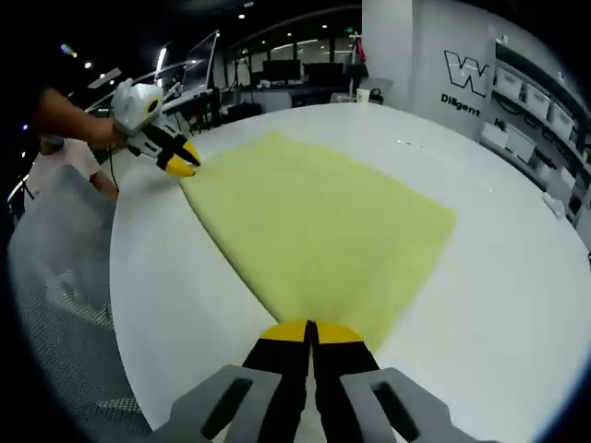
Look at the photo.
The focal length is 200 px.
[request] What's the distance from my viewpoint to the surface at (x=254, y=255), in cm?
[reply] 16.1cm.
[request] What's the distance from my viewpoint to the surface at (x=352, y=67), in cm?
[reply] 174.7cm.
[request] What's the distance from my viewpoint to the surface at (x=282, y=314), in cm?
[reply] 12.5cm.
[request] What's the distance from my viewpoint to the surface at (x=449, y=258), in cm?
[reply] 15.6cm.
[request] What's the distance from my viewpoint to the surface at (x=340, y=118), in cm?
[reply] 52.1cm.
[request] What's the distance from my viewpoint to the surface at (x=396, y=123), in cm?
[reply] 54.1cm.
